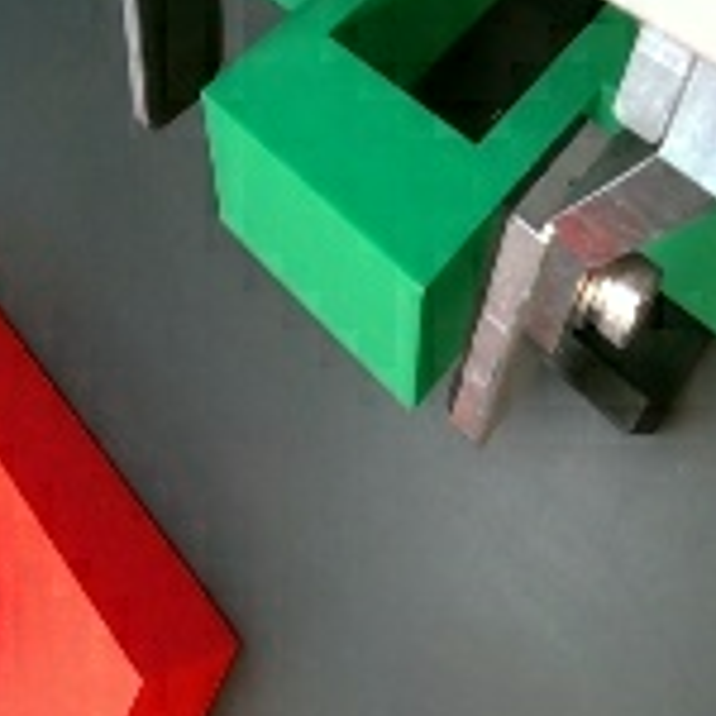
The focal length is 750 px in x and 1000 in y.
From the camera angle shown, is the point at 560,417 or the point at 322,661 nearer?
the point at 560,417

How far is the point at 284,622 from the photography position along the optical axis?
0.250 metres

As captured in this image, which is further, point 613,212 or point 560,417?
point 560,417

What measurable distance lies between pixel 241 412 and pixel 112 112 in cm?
11.4

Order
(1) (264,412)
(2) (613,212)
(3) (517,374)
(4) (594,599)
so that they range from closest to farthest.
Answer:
(2) (613,212) → (3) (517,374) → (4) (594,599) → (1) (264,412)

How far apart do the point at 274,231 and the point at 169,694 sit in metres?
0.124

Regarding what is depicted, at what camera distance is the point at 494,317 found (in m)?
0.124

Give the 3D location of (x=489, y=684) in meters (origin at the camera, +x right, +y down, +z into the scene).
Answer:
(0.037, 0.071, 0.220)

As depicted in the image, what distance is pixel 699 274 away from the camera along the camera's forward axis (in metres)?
0.163

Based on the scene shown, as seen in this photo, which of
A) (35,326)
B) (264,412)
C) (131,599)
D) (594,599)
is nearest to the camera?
(594,599)

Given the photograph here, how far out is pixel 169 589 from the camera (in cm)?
24.9

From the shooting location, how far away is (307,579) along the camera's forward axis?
0.247 m

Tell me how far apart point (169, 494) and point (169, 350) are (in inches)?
1.60

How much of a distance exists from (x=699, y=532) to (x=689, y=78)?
0.127 metres

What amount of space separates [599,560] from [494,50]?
0.366ft

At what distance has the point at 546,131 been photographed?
153 millimetres

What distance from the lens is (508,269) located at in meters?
0.117

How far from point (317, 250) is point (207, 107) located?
0.035m

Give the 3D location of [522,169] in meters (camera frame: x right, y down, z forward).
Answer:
(0.031, -0.027, 0.149)

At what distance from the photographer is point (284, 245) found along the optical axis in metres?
0.164

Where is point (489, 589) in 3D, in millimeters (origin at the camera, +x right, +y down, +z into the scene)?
(37, 50, 222)

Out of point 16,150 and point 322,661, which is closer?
point 322,661

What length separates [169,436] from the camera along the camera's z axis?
27.6 cm
